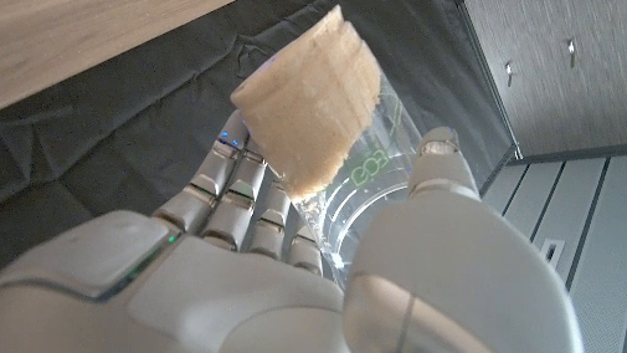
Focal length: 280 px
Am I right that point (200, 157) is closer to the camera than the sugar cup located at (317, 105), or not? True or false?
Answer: False
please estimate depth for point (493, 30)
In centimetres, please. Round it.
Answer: 202
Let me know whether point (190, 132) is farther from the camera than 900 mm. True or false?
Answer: False
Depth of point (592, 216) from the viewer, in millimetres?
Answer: 1770
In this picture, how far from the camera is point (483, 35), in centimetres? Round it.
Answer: 207
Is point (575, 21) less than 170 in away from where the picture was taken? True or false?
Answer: True
